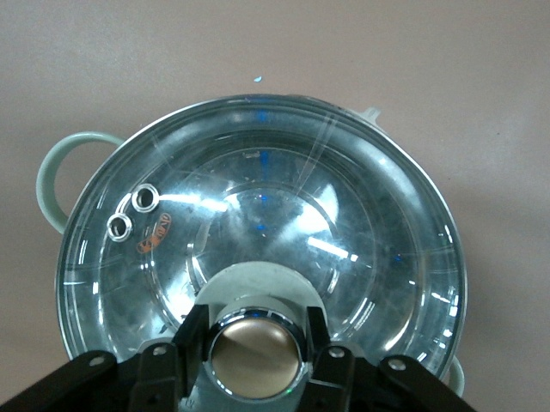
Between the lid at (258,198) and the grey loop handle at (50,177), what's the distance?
I get 15.2 centimeters.
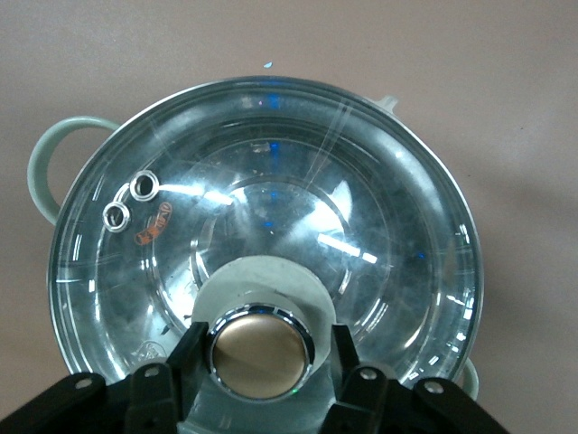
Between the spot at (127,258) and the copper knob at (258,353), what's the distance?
I get 11.2 centimeters.
